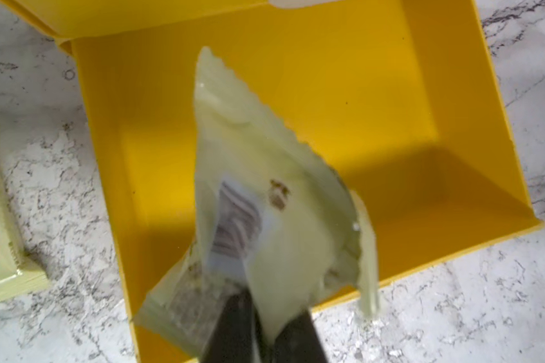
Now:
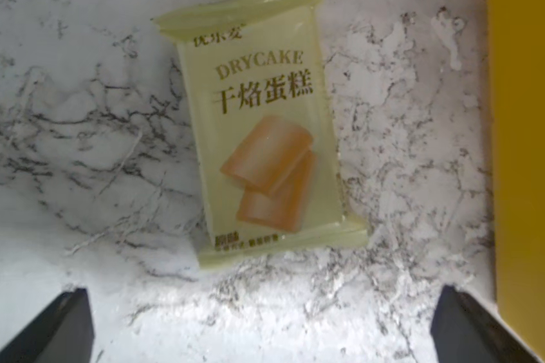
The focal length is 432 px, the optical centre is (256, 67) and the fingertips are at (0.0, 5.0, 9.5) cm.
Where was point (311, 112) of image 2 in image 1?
out of view
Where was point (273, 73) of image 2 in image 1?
out of view
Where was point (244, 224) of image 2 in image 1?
out of view
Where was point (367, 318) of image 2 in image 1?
[65, 336]
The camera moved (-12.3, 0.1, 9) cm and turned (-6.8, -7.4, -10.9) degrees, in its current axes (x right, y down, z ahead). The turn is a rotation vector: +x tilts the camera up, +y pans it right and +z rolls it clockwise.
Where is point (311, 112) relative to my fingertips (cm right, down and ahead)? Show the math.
Same point in image 1: out of view, so can't triangulate
Depth ≈ 13.2 cm
Right of the camera = (x - centre x) * depth / focal length = (311 - 256) * 13.2 / 432 = 1.7 cm
Down from the camera = (y - centre y) * depth / focal length = (112 - 67) * 13.2 / 432 = 1.4 cm
Offset = (right, down, depth) - fingertips = (1.7, 1.4, 13.2) - (0.0, 5.0, 9.5) = (1.7, -3.6, 3.7) cm
Between the fingers? no
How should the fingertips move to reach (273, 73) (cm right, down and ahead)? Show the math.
Same point in image 1: out of view, so can't triangulate
Depth ≈ 13.2 cm
Right of the camera = (x - centre x) * depth / focal length = (273 - 256) * 13.2 / 432 = 0.5 cm
Down from the camera = (y - centre y) * depth / focal length = (73 - 67) * 13.2 / 432 = 0.2 cm
Offset = (right, down, depth) - fingertips = (0.5, 0.2, 13.2) - (0.0, 5.0, 9.5) = (0.5, -4.8, 3.7) cm
Between the fingers? no
